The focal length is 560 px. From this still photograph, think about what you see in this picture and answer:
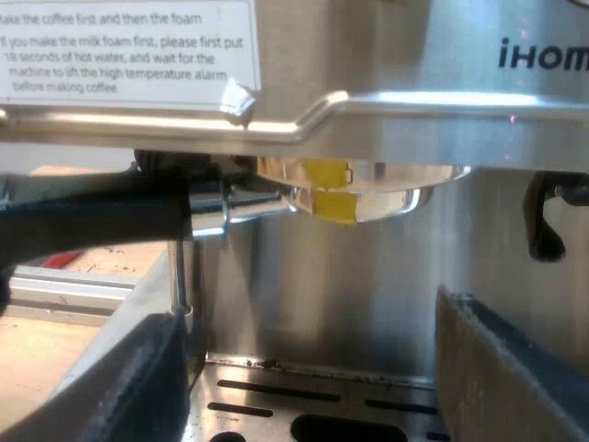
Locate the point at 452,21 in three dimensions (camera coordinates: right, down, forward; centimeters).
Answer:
(3.1, -4.3, 11.6)

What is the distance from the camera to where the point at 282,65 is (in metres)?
0.13

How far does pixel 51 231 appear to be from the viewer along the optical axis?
19.0cm

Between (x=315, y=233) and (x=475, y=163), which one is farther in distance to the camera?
(x=315, y=233)

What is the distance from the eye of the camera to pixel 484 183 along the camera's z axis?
25.5 centimetres

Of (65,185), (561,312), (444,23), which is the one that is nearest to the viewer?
(444,23)

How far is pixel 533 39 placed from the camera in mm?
115

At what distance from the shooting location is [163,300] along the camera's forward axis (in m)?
0.38

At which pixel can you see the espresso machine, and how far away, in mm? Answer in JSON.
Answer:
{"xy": [442, 101], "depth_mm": 124}

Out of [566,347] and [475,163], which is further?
[566,347]

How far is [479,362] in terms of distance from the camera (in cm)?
9.7

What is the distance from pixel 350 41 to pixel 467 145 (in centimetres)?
3.5

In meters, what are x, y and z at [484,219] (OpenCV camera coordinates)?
(0.084, -0.005, 0.262)

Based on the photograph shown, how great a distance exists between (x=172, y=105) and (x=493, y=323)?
0.09 metres

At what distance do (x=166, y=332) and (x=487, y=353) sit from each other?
0.183 ft

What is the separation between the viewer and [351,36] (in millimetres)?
121

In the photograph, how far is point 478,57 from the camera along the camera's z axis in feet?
0.39

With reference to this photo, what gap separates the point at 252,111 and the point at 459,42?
4.8 cm
